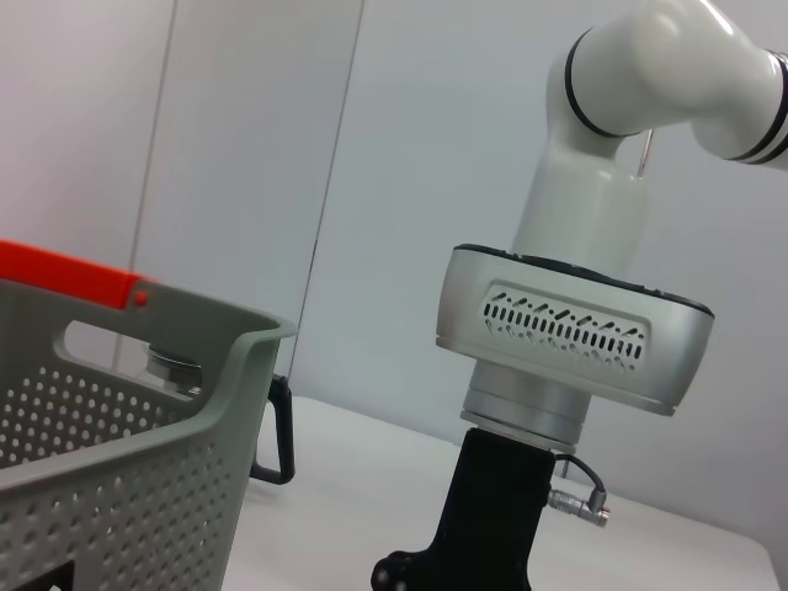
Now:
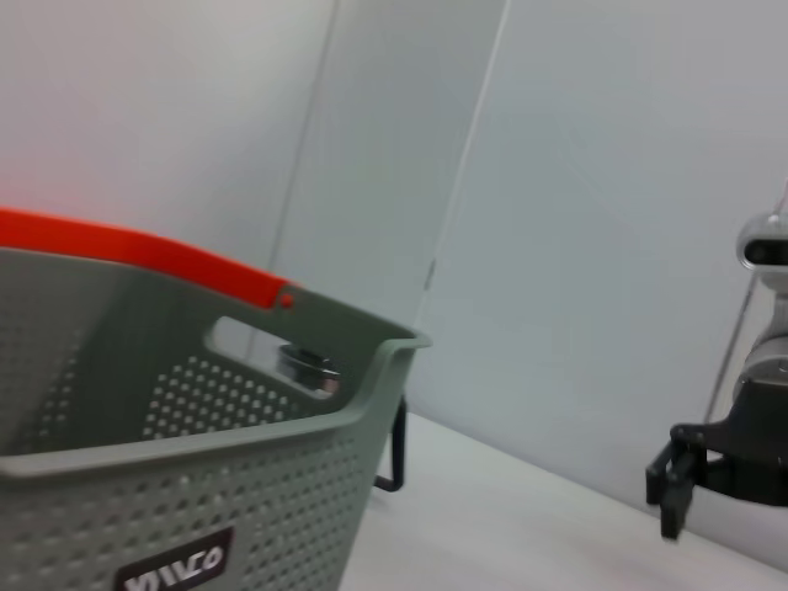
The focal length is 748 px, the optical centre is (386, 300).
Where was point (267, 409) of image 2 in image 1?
[130, 417]
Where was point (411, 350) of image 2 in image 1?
[274, 341]
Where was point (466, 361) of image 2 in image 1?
[356, 340]
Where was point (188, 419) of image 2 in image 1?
[44, 436]
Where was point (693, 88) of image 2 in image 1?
[555, 52]
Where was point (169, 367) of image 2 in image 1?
[18, 381]
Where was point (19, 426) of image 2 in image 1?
out of view
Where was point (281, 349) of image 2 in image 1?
[149, 347]
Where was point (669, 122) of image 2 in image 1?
[534, 88]
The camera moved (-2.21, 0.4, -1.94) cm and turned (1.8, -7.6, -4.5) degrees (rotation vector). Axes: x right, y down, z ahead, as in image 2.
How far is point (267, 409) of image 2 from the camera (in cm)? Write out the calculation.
Same point in image 1: (130, 417)
Lens distortion: small
Corrected for the turn = (130, 417) rotated by (-1.8, 7.6, 4.5) degrees = (227, 420)
Shift in x = 227 − 267 = -40 px
Pixels from centre = 227 − 386 = -159 px
Depth = (focal length × move right − pixels from centre × move ahead) ÷ shift = (748 × (-2.21) − (-159) × (-1.94)) ÷ (-40) = (-1653.08 − 308.46) ÷ (-40) = -1961.54 ÷ (-40) = 49.0 cm
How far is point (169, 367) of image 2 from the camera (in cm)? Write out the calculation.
Same point in image 1: (18, 381)
Lens distortion: small
Corrected for the turn = (18, 381) rotated by (-1.8, 7.6, 4.5) degrees = (128, 376)
Shift in x = 128 − 169 = -41 px
Pixels from centre = 128 − 386 = -258 px
Depth = (focal length × move right − pixels from centre × move ahead) ÷ shift = (748 × (-2.21) − (-258) × (-1.94)) ÷ (-41) = (-1653.08 − 500.52) ÷ (-41) = -2153.6 ÷ (-41) = 52.5 cm
